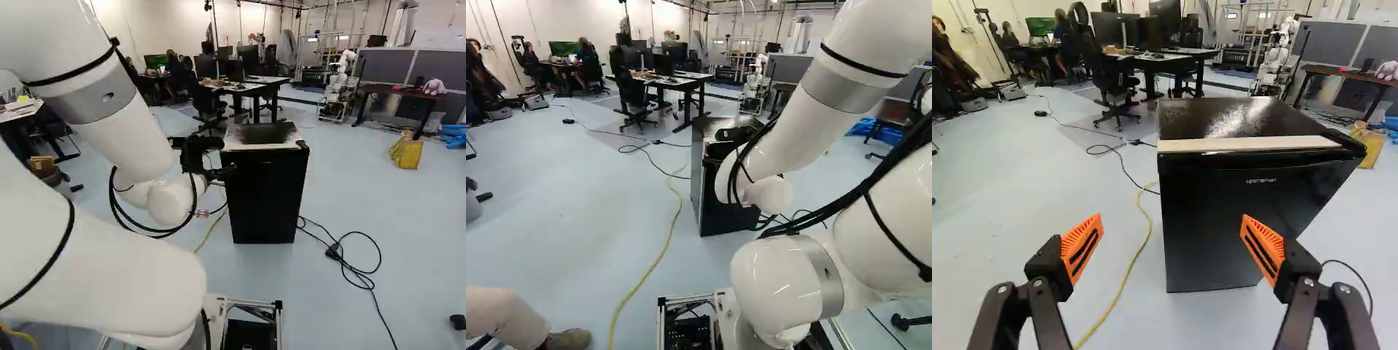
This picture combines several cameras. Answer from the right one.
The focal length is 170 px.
The distance of the office chair seen at (1111, 74) from the fridge seen at (1222, 227) is about 1858 mm.
Measured from the camera, the farther of the point at (1299, 265) and the office chair seen at (1111, 74) is the office chair seen at (1111, 74).
The pale strip seen at (1245, 144) lies at roughly 393 mm from the camera.
The distance between the lens and the fridge seen at (1222, 227) is 504 mm.
As far as I can tell, the point at (996, 242) is 1048 mm from the camera.
Relative to the camera, the point at (1113, 68) sits at a depth of 1669 mm.
